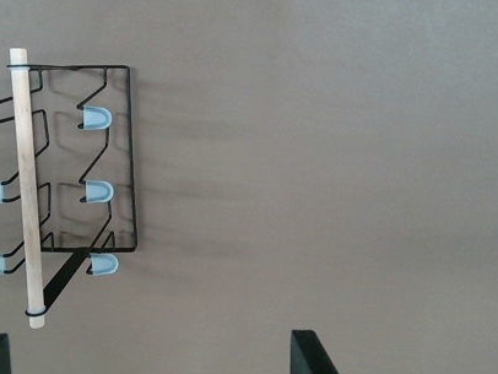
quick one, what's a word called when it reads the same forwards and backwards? It's called a palindrome.
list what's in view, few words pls wire rack, wooden rod, gripper tips, plain surface
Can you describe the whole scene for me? A black wire rack with light blue tips sits at the left edge, partly cut off, with a pale wooden rod running along it. The rest of the view is a plain grey-brown surface with nothing on it. Dark gripper tips poke in at the bottom edge.
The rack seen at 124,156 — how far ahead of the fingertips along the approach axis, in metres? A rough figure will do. 0.42
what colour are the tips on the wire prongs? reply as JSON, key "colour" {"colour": "light blue"}
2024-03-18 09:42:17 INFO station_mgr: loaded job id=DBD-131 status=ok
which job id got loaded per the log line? The loaded job id is DBD-131.
